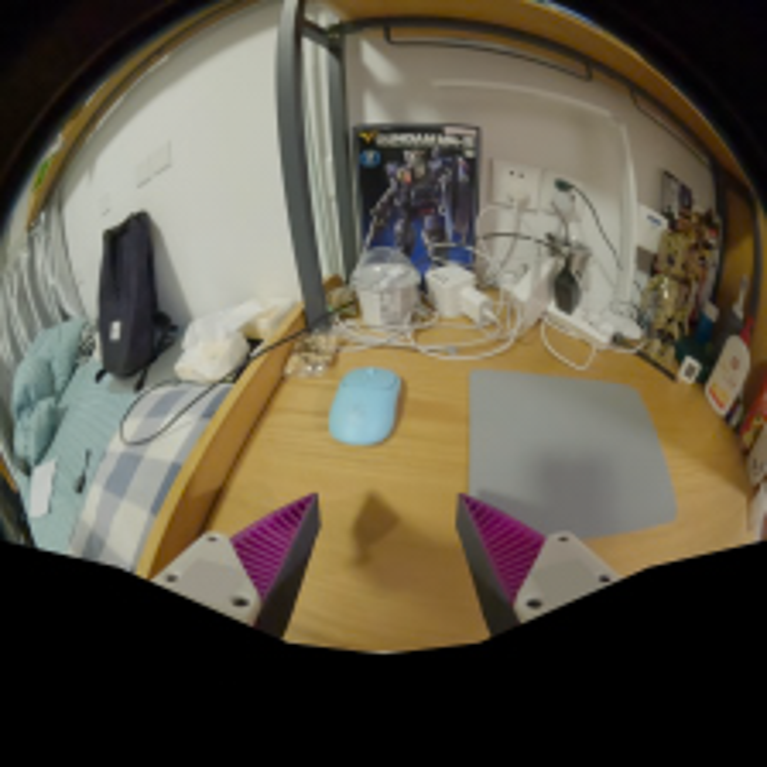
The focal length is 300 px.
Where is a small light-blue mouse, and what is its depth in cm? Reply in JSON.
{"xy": [364, 412], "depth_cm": 28.7}
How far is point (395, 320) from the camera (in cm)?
41.0
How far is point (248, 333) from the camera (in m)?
0.597
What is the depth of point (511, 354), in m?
0.381
